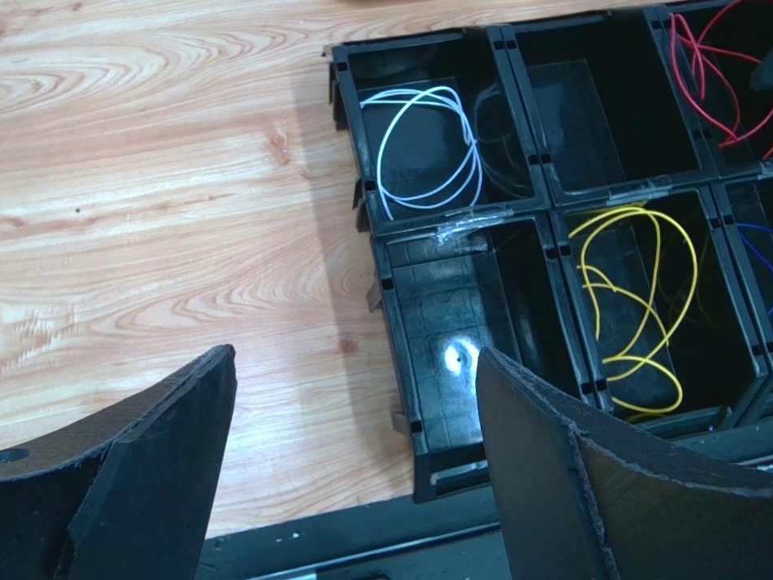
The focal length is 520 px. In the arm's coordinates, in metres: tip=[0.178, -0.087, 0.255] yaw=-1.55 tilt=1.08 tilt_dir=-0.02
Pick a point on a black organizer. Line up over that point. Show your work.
Black organizer: pixel (599, 146)
Spot straight below the gripper: (336, 385)
Error right in the picture ≈ 0.218 m
Error up in the picture ≈ 0.201 m
Picture right, in the arm's axes = (cos(yaw), sin(yaw)) = (cos(-1.55), sin(-1.55)) = (0.021, -1.000)
Picture up, in the arm's axes = (-sin(yaw), cos(yaw)) = (1.000, 0.021)
Move = error right × picture right + error up × picture up = 0.218 × (0.021, -1.000) + 0.201 × (1.000, 0.021) = (0.206, -0.214) m
Goal = tip + move = (0.178, -0.087) + (0.206, -0.214) = (0.384, -0.301) m
Length of the move = √(0.206² + (-0.214)²) = 0.297 m
Already lined up (within 0.02 m)? 0.297 ≥ 0.02, so no
